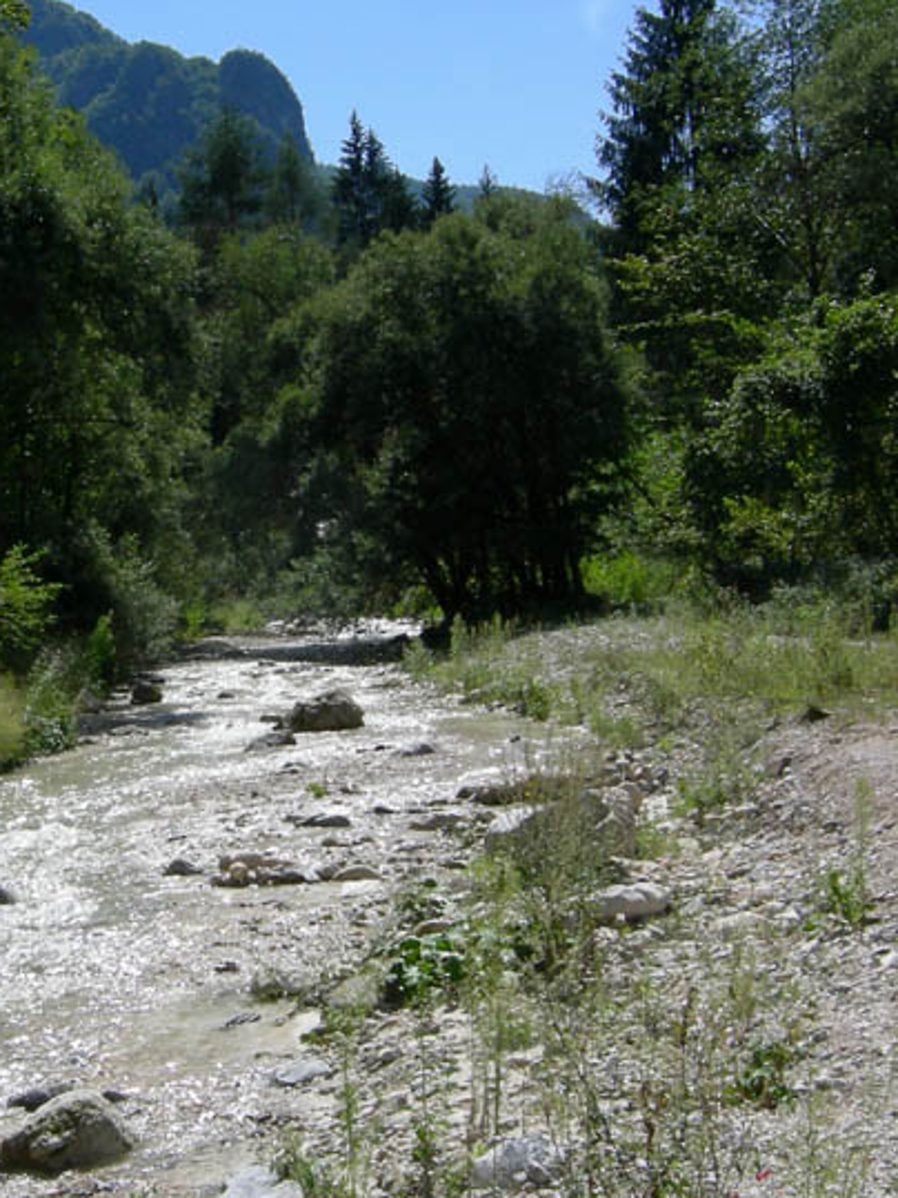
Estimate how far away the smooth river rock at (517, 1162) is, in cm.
485.0
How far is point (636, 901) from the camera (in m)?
7.925
